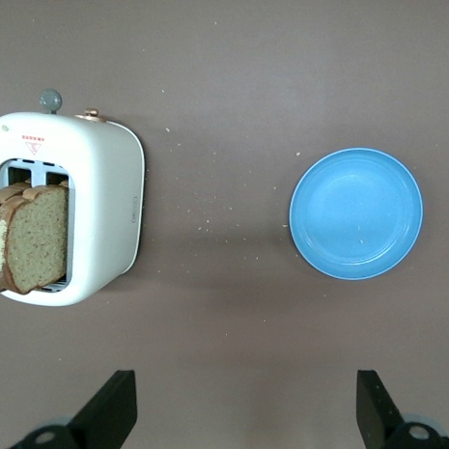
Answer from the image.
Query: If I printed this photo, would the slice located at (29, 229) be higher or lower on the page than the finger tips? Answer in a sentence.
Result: In the photo, the slice located at (29, 229) appears higher than the finger tips.
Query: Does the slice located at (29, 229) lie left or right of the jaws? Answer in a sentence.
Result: Measured against the claw, the slice located at (29, 229) lies left.
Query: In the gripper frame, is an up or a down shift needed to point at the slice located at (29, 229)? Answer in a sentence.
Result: To aim directly at the slice located at (29, 229), the end effector must shift, in its own frame, up.
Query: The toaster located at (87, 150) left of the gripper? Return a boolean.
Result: true
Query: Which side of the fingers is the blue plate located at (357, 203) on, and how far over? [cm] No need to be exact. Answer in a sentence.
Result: I need to move sideways to line up with the blue plate located at (357, 203), and the move is 14 cm right.
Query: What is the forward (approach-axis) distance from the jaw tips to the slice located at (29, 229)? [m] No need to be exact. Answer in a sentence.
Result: Measured along the approach axis, the fingertips are short of the slice located at (29, 229) by 0.22 m.
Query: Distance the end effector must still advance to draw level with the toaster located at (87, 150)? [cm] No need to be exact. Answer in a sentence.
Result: Projected onto the approach axis, the distance from the fingertips to the toaster located at (87, 150) comes to 25 cm.
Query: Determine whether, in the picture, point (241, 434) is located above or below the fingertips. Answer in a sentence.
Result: In the picture, point (241, 434) is below the fingertips.
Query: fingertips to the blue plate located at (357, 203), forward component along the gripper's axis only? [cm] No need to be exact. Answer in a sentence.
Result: Along the gripper's pointing direction, the blue plate located at (357, 203) lies ahead of the fingertips by 41 cm.
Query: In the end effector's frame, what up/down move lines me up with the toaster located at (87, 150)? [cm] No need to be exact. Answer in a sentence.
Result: For the arm to point straight at the toaster located at (87, 150), its up/down shift in the tool frame is 13 cm up.
